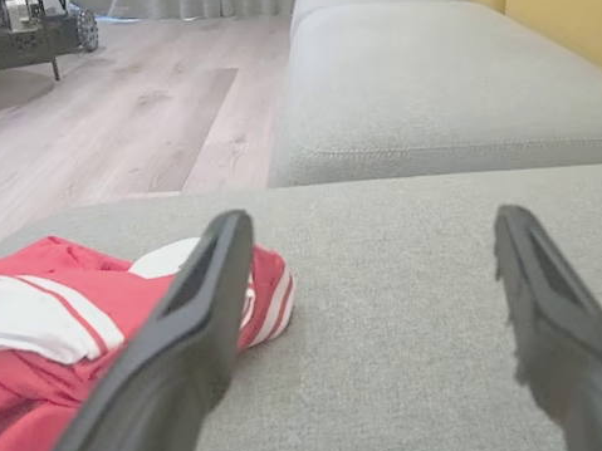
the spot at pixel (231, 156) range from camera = 1672 millimeters
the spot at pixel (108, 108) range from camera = 2134 millimeters
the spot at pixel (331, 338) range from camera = 366 millimeters
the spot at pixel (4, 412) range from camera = 315 millimeters
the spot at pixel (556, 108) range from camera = 787 millimeters
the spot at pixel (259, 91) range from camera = 2198 millimeters
